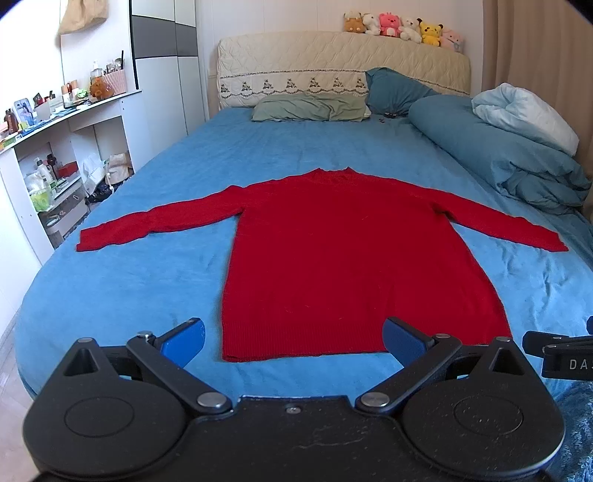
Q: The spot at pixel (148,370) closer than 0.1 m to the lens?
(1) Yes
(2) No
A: (1)
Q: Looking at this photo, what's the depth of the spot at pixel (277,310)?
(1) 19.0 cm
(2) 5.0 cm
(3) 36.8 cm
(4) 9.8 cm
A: (3)
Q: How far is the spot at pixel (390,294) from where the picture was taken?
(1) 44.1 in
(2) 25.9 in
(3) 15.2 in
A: (3)
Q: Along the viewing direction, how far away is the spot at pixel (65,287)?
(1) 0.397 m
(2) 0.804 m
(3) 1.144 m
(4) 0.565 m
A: (1)
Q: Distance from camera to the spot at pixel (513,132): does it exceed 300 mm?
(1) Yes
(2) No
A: (1)
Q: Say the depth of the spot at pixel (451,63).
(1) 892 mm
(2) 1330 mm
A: (2)
